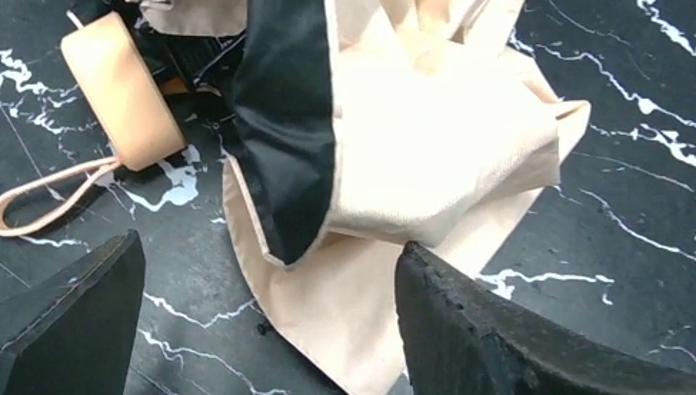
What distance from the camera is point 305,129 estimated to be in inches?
4.65

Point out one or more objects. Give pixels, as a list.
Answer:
- loop cord [45,198]

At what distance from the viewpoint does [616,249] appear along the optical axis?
256 millimetres

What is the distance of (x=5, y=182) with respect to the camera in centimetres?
22.1

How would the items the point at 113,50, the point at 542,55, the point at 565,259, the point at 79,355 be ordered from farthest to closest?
the point at 542,55 > the point at 565,259 > the point at 113,50 > the point at 79,355

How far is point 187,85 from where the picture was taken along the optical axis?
0.237 metres

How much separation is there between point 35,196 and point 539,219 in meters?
0.196

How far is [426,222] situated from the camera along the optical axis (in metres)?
0.137

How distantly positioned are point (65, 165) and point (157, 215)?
42 millimetres

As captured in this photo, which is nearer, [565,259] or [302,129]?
[302,129]

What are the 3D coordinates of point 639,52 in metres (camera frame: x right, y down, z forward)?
(0.127, -0.064, 0.285)

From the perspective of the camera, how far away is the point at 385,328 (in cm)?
22.6

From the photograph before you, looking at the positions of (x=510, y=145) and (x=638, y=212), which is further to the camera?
(x=638, y=212)

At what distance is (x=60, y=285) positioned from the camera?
0.109 metres

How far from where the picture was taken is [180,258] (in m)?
0.225

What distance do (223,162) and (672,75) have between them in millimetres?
199

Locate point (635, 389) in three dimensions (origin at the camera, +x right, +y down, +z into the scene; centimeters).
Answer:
(2.9, 2.0, 6.7)

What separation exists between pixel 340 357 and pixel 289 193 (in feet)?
0.367
